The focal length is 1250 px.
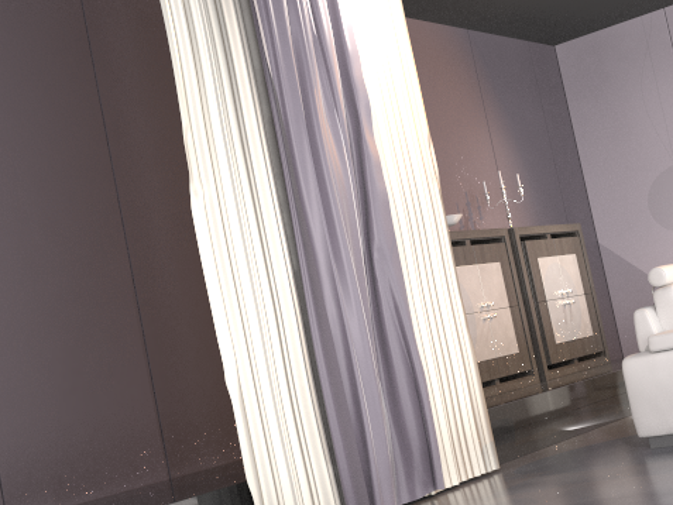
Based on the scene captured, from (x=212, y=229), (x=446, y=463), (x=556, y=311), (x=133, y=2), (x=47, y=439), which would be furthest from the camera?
(x=556, y=311)

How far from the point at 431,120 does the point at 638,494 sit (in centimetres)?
460

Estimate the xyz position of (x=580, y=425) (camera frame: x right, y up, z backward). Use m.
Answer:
(1.45, -1.03, -7.47)

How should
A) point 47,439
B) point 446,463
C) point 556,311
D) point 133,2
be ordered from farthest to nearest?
1. point 556,311
2. point 133,2
3. point 446,463
4. point 47,439

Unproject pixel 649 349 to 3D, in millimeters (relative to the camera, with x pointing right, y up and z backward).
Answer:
(1488, -459, -5960)

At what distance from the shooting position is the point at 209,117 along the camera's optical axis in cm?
510

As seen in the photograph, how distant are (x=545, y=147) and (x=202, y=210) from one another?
226 inches

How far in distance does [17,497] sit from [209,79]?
198 centimetres

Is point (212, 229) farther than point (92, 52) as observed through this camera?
No

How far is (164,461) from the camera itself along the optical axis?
20.0 feet

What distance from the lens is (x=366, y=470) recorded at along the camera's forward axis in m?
5.18

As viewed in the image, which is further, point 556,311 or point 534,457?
point 556,311

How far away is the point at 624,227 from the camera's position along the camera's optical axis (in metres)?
10.5

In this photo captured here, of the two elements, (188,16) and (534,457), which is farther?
(534,457)

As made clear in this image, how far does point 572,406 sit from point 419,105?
2.16m

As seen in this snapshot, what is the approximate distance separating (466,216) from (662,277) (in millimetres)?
2767

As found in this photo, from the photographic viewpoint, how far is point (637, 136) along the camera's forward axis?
1037 centimetres

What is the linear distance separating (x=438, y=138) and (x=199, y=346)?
308 cm

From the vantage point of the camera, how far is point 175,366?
20.7ft

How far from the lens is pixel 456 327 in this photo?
6.29 meters

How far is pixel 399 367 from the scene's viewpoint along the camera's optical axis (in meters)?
5.61

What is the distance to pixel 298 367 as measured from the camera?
523 centimetres

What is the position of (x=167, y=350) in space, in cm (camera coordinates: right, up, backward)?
(-85, -49, -628)
